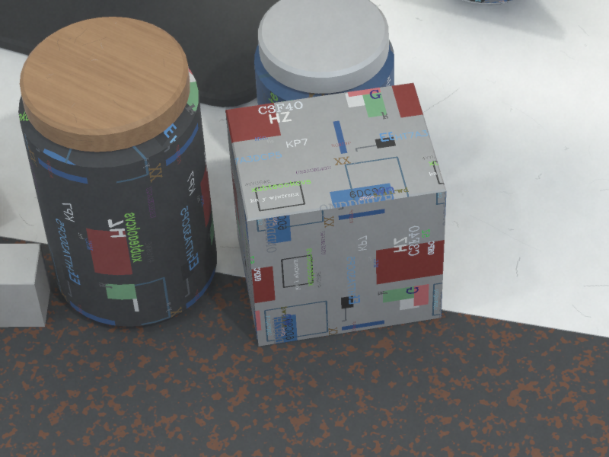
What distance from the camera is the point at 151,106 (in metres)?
0.789

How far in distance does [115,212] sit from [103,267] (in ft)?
0.141

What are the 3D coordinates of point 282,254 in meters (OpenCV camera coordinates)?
(-0.010, 0.013, 0.827)

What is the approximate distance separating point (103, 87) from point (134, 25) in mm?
43

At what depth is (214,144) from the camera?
0.974 meters

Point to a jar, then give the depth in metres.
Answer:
[119,169], 0.794 metres

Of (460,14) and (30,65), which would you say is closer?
(30,65)

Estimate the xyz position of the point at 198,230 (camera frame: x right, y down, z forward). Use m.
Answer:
(-0.053, 0.001, 0.860)

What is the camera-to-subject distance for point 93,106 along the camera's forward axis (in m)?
0.790

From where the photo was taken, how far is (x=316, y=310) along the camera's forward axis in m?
0.864

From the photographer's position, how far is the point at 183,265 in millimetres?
865

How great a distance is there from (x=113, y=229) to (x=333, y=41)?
149 millimetres

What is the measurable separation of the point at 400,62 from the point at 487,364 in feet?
0.731

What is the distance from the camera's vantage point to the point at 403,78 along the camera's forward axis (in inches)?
39.48

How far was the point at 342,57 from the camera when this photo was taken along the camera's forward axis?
2.820 ft

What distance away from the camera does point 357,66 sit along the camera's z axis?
0.856 metres

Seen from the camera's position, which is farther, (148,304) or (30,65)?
(148,304)

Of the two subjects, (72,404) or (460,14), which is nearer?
(72,404)
